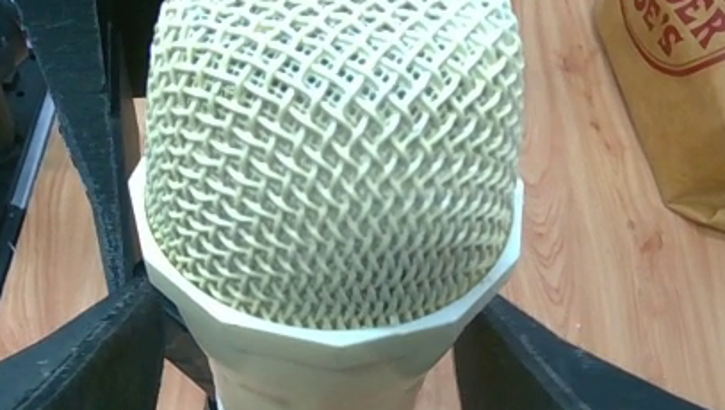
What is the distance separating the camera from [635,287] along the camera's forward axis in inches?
22.10

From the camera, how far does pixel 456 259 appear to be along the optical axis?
0.104 meters

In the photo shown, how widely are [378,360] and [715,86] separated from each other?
49.9cm

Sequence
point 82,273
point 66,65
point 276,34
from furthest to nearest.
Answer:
point 82,273, point 66,65, point 276,34

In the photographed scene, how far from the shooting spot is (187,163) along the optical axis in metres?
0.100

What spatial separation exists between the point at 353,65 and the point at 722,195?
1.822ft

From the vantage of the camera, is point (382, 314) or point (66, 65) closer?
point (382, 314)

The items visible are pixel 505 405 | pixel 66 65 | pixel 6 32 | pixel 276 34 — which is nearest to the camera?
pixel 276 34

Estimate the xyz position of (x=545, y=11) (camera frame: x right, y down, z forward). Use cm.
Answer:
(16.8, -17.8, 71.6)

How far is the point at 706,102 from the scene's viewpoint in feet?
1.777

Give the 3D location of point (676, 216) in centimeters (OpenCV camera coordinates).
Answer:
(24.0, 0.9, 60.2)

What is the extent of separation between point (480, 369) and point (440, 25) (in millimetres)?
66

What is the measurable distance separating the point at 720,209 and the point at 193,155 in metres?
0.561

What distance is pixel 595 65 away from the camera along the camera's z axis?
685mm

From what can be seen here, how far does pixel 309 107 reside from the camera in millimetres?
91

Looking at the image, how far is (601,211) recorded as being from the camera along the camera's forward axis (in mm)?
596

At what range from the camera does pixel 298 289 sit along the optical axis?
4.01 inches

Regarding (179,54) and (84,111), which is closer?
(179,54)

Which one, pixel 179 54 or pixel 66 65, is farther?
pixel 66 65

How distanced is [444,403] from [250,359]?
1.326 ft

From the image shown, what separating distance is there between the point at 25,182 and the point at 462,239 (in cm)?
51.6

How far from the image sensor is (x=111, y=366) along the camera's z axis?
0.379ft

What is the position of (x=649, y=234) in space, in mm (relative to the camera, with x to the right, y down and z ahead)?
(215, 22, 589)
